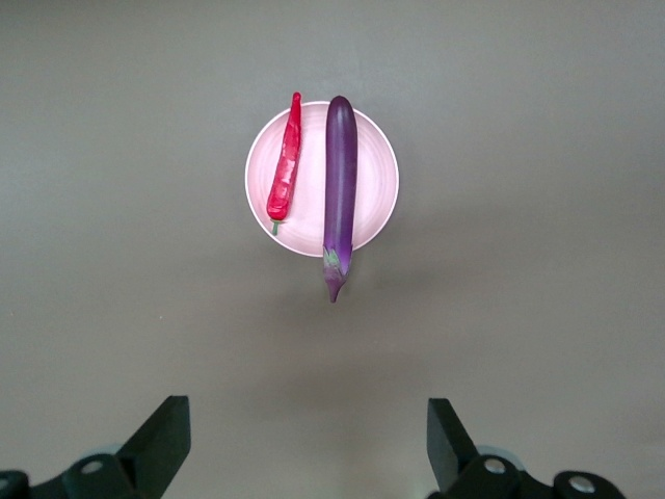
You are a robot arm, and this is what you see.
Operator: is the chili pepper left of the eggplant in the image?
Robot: Yes, the chili pepper is to the left of the eggplant.
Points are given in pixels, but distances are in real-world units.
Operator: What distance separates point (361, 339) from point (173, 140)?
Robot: 37.7 centimeters
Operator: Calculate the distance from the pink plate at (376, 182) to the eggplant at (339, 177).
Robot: 7.2 centimeters
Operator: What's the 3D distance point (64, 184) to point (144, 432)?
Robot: 54.6 centimeters
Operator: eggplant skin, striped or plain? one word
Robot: Plain
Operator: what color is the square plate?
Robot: The plate is round, not square, and it's pink.
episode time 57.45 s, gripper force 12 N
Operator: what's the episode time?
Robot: The episode time is 57.45 s.
